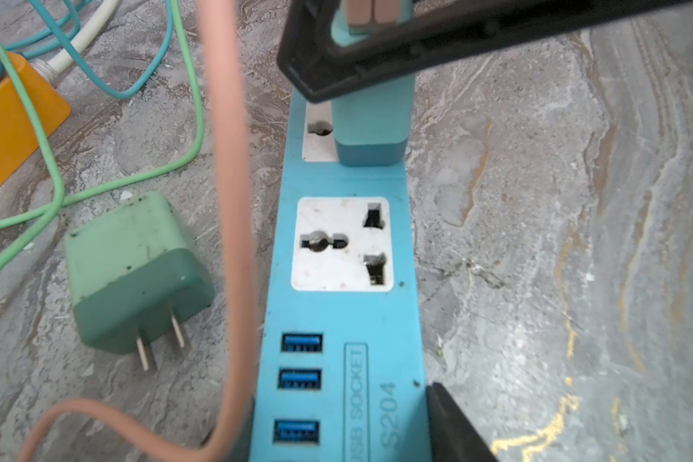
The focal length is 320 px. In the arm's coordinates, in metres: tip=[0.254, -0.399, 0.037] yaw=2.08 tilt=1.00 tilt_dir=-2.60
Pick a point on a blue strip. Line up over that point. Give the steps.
Blue strip: at (336, 316)
Going straight down, the gripper lands at: (340, 398)
Error right in the image: about 0.000 m
Error up in the image: about 0.021 m
Image right, in the arm's axes = (cos(yaw), sin(yaw)) = (cos(2.08), sin(2.08)) = (-0.487, 0.873)
Image up, in the arm's axes = (-sin(yaw), cos(yaw)) = (-0.873, -0.487)
Move = error right * image right + error up * image up = 0.000 * (-0.487, 0.873) + 0.021 * (-0.873, -0.487) = (-0.018, -0.010) m
Goal = tip + move = (0.254, -0.399) + (-0.018, -0.010) = (0.236, -0.409) m
Length of the move = sqrt((-0.018)^2 + (-0.010)^2) = 0.021 m
Lined up before moving (within 0.02 m)? 0.021 >= 0.02, so no
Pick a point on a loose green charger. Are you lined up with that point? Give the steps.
Loose green charger: at (132, 271)
Going straight down, the gripper lands at: (340, 398)
Error right in the image: about -0.070 m
Error up in the image: about 0.037 m
Image right, in the arm's axes = (cos(yaw), sin(yaw)) = (cos(2.08), sin(2.08)) = (-0.487, 0.873)
Image up, in the arm's axes = (-sin(yaw), cos(yaw)) = (-0.873, -0.487)
Move = error right * image right + error up * image up = -0.070 * (-0.487, 0.873) + 0.037 * (-0.873, -0.487) = (0.002, -0.079) m
Goal = tip + move = (0.254, -0.399) + (0.002, -0.079) = (0.256, -0.478) m
Length of the move = sqrt(0.002^2 + (-0.079)^2) = 0.079 m
Lined up (within 0.02 m)? 0.079 >= 0.02, so no
